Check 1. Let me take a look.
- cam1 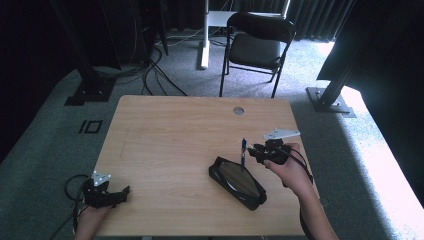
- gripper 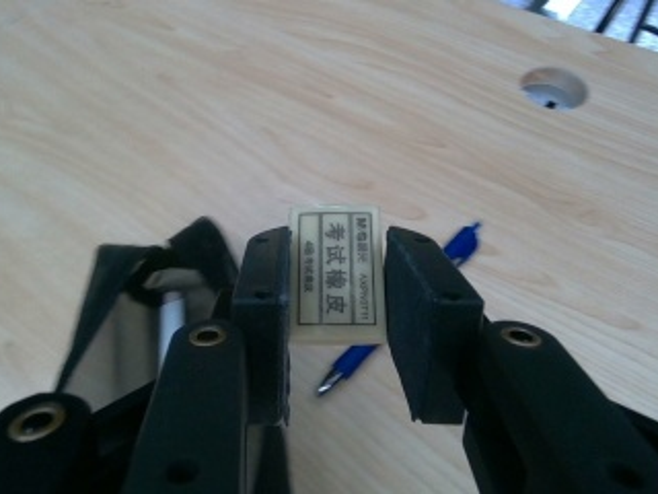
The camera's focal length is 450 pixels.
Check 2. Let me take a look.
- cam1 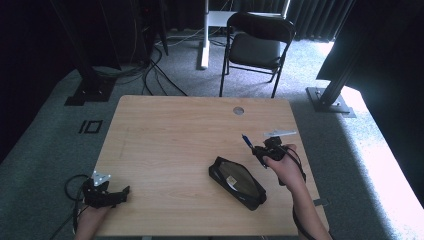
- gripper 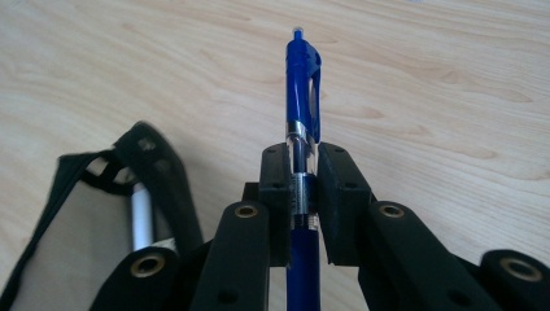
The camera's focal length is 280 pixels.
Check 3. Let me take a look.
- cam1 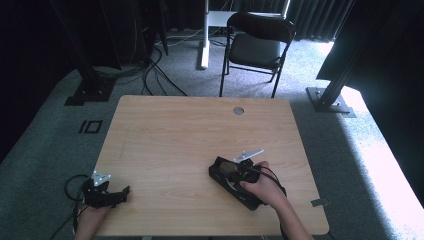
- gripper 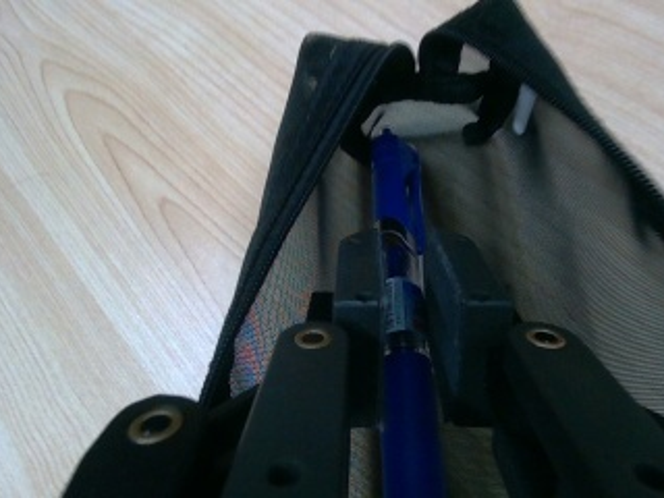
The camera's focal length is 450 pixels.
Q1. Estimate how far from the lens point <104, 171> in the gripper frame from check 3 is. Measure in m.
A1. ~0.209 m

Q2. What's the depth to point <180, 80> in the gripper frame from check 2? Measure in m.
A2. ~0.276 m

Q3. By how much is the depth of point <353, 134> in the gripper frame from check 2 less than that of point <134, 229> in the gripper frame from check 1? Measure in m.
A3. 0.070 m

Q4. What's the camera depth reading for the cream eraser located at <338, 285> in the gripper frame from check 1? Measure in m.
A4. ~0.112 m

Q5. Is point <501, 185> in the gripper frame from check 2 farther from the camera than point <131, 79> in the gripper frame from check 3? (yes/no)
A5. no

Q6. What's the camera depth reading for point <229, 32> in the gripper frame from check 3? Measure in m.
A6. ~0.219 m

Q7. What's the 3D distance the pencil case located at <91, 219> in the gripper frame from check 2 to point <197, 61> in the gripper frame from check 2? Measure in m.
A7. ~0.172 m

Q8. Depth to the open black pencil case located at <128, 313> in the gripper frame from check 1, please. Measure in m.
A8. ~0.260 m

